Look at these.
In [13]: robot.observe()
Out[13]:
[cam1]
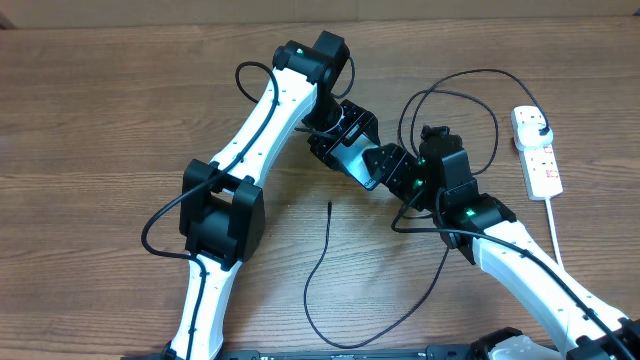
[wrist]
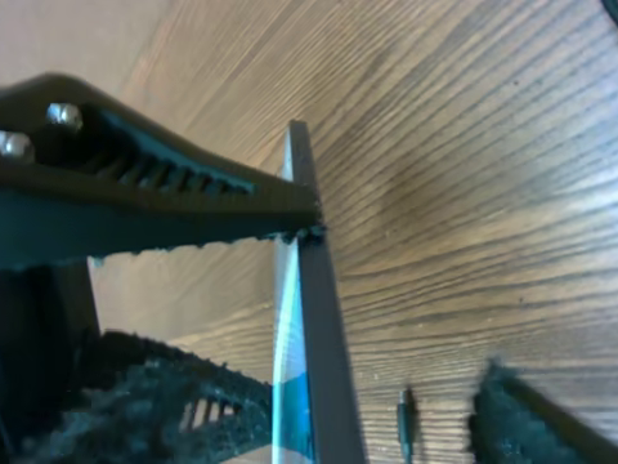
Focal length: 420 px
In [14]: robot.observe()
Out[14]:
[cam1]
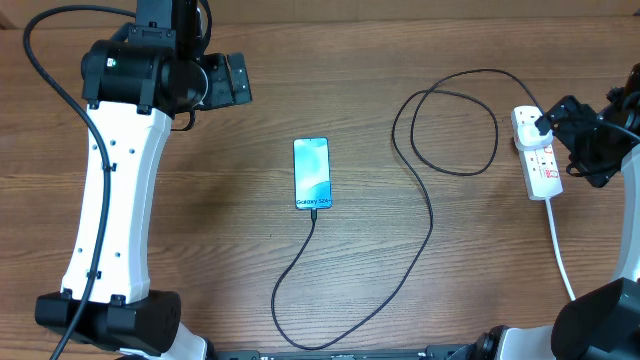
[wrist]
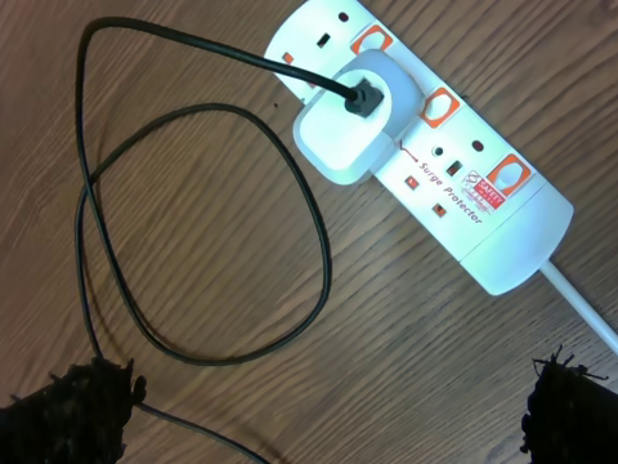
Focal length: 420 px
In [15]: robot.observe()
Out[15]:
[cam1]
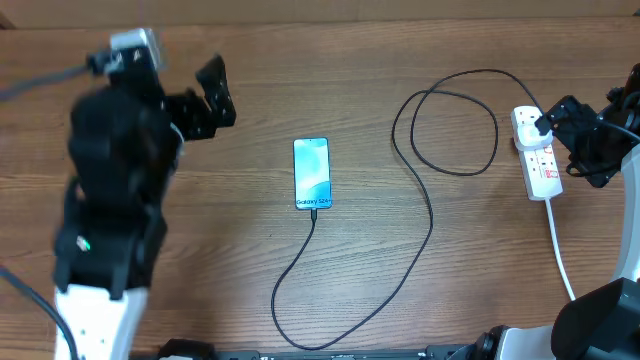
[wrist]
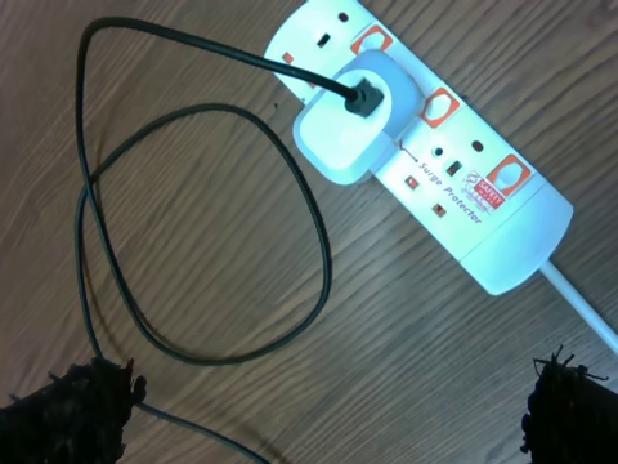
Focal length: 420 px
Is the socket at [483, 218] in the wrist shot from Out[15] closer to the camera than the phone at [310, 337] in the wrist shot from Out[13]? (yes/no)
no

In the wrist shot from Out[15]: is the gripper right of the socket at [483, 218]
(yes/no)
no

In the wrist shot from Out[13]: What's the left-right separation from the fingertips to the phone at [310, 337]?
0.4 cm left

